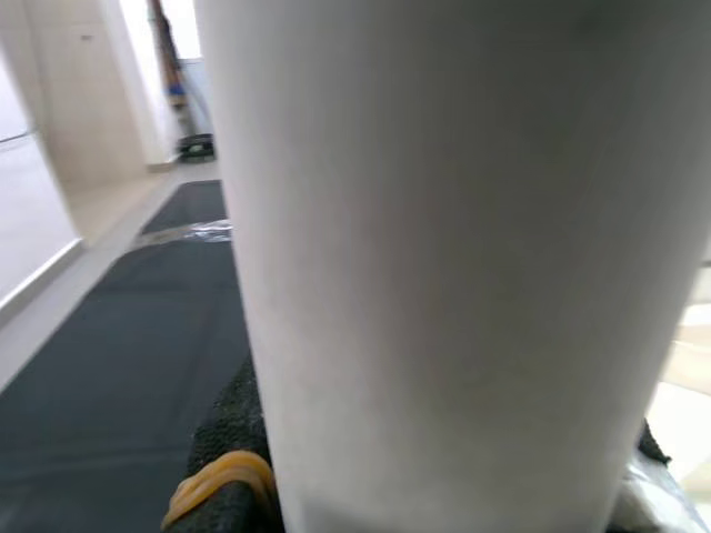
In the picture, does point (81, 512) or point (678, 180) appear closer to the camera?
point (678, 180)

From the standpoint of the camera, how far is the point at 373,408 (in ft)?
0.168

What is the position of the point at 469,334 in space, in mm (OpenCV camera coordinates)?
(12, 8, 45)

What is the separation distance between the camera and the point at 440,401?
0.049 m

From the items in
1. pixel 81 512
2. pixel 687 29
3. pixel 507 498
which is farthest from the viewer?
pixel 81 512

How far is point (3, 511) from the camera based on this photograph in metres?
0.234

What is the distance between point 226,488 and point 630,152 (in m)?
0.064

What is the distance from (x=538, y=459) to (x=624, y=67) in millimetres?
43

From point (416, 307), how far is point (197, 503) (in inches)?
1.74

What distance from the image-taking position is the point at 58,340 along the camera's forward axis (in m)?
0.361

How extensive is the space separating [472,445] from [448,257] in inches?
0.99

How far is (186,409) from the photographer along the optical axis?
28.6 centimetres

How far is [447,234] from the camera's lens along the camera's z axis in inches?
1.61

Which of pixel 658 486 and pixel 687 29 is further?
pixel 658 486

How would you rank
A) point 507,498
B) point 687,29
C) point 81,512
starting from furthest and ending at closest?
point 81,512
point 507,498
point 687,29

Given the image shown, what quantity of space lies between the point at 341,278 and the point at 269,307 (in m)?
0.012

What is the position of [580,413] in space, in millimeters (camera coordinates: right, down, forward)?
(26, 18, 51)

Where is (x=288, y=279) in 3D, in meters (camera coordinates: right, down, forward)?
(-0.007, 0.002, 0.048)

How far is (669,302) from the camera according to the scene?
0.047m

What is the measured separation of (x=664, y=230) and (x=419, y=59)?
2.9 centimetres

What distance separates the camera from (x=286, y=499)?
0.211ft

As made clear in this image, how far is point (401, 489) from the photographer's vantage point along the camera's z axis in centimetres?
5.6
